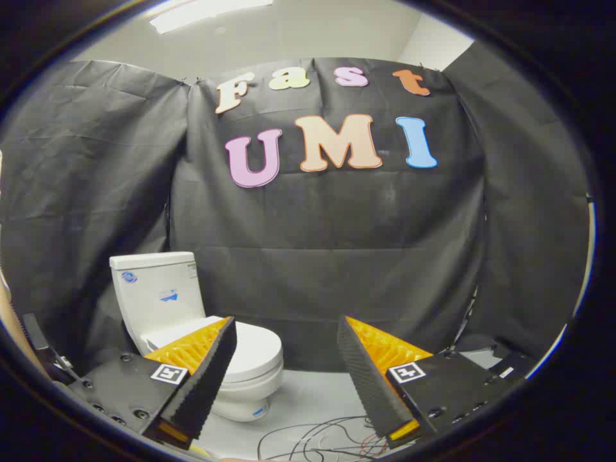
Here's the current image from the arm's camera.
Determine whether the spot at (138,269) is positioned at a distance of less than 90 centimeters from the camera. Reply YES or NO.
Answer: YES
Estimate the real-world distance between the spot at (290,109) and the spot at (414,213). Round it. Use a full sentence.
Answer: The spot at (414,213) lies at a distance from the spot at (290,109) of about 0.77 meters.
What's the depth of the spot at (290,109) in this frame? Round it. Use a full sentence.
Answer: In camera coordinates, the spot at (290,109) has a depth of 0.84 meters.
